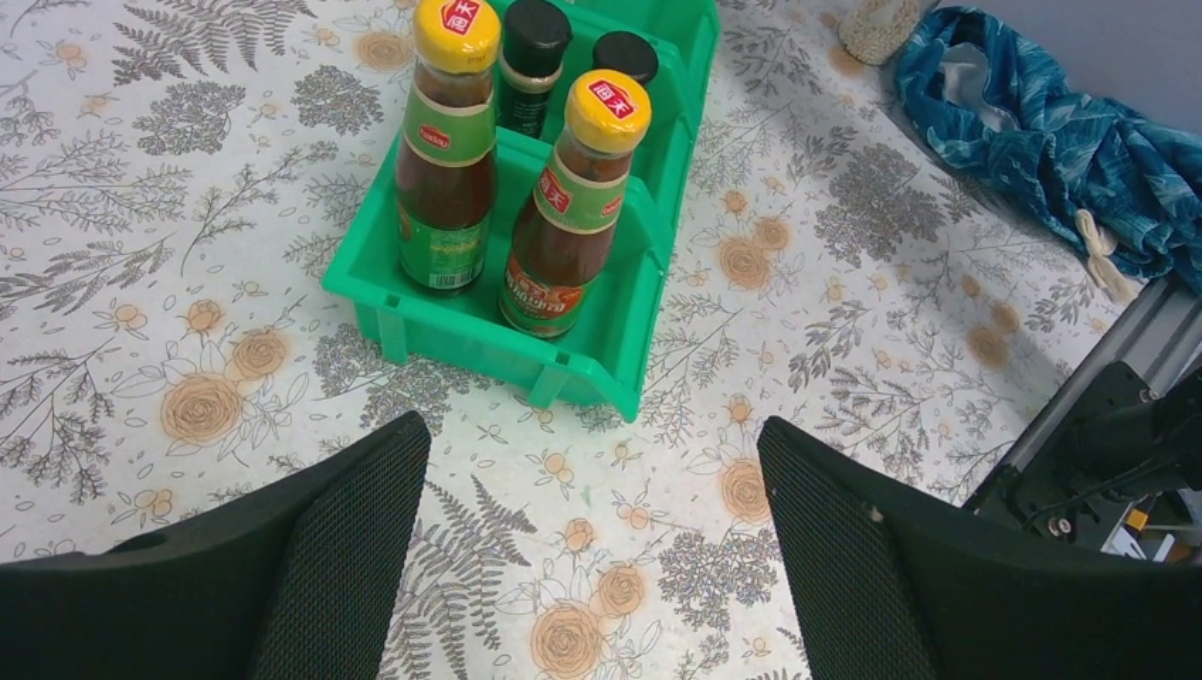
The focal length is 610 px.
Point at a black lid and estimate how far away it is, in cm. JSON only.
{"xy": [624, 53], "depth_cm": 36.7}
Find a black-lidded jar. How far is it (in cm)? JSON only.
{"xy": [536, 36], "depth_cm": 35.3}
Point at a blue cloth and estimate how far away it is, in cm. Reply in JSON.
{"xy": [1103, 142], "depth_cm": 55.3}
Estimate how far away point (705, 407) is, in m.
0.410
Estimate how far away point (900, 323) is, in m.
0.481
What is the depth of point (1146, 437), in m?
0.414
